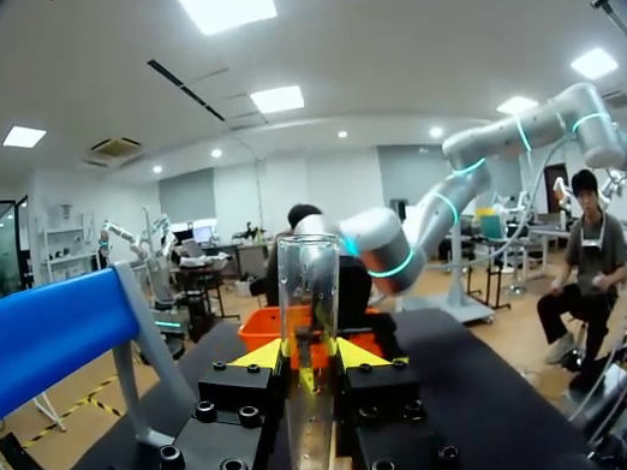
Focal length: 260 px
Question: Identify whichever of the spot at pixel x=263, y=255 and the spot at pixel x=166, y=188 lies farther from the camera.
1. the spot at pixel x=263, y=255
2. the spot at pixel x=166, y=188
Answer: 2

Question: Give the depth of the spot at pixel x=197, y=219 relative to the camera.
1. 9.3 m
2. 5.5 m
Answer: 2

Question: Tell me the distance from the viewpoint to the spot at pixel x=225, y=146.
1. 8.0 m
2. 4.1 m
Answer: 2

